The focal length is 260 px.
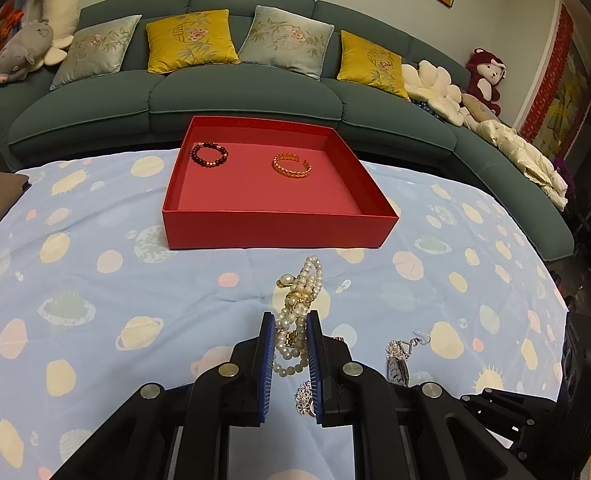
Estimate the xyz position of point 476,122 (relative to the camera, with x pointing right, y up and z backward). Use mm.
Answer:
(1215, 817, -1291)

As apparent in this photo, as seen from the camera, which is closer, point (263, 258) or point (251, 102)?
point (263, 258)

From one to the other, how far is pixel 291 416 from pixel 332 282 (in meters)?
0.134

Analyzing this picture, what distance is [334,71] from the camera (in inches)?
45.62

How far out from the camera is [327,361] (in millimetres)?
80

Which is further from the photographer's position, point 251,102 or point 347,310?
point 251,102

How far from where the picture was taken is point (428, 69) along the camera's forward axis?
1.247 m

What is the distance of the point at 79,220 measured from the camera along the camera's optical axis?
0.226m

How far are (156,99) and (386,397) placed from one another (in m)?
0.950

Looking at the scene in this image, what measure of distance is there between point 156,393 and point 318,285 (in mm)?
109

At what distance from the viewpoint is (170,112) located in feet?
2.342

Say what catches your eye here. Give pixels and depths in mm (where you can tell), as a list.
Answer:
- pearl bracelet (297, 310)
- sofa (246, 98): 772 mm
- dark beaded bracelet (209, 155)
- orange bangle (292, 166)
- red box (278, 230): 245 mm

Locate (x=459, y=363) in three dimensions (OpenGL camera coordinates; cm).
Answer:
(17.6, -12.7, -20.9)

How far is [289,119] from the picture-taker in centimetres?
85.3

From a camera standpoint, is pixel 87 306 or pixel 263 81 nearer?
pixel 87 306

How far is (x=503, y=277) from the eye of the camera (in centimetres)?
33.3

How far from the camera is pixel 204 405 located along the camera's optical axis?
0.058 meters

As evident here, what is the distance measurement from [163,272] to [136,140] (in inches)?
33.16
